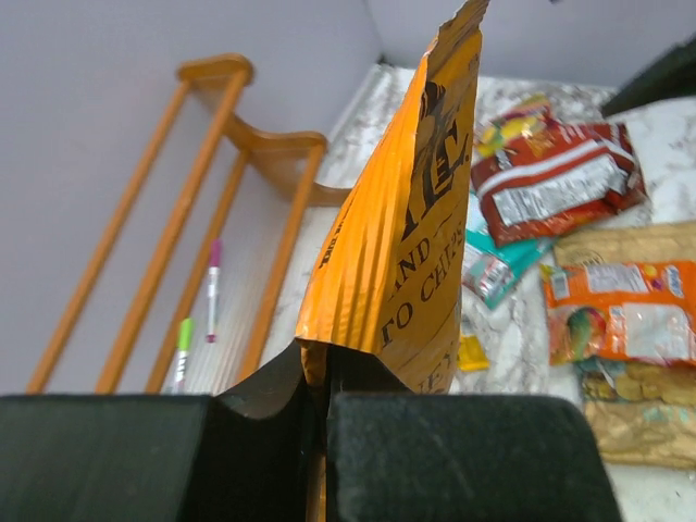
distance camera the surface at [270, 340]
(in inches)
26.1 in.
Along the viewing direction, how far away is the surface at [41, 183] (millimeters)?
454 mm.
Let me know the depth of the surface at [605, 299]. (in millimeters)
481 mm.
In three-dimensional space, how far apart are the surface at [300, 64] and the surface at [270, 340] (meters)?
0.457 m.
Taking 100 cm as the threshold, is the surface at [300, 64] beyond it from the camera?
Nope.
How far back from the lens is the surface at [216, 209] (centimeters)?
59.7 cm.
